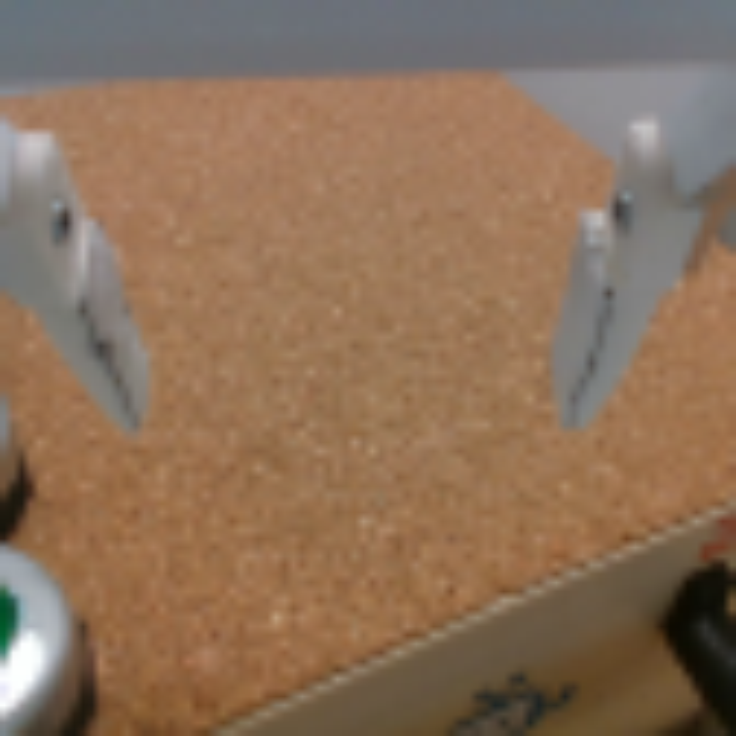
> Compute the depth of the surface at (416,354) in camera coordinates. (Unit: centimeters)
38.3 centimetres
> dist the surface at (495,328) to the surface at (39,118)? (Unit: centimeters)
28.4 centimetres
> How much farther away does the surface at (495,328) sit than the surface at (565,556)? (Unit: centimeters)
8.7 centimetres
> Would you say the surface at (39,118) or the surface at (608,705) is farther from the camera?
The surface at (39,118)
> What depth does the camera see the surface at (565,600) at? (Unit: centimeters)
31.6 centimetres
> What is the Euclidean distance between the surface at (608,705) and the surface at (416,354)? (Unit: centimeters)
17.3 centimetres
